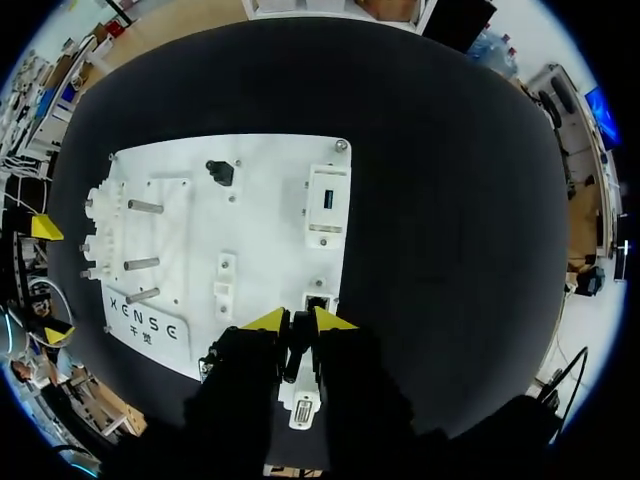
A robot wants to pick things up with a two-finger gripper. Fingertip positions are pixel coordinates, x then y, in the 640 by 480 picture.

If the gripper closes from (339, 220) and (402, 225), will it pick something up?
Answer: No

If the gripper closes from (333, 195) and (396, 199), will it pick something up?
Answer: No

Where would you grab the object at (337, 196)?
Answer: [[294, 202], [360, 205]]

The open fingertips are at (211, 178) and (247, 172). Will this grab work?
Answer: Yes

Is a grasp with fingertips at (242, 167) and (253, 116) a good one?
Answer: No

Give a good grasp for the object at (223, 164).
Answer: [[211, 179], [247, 176]]

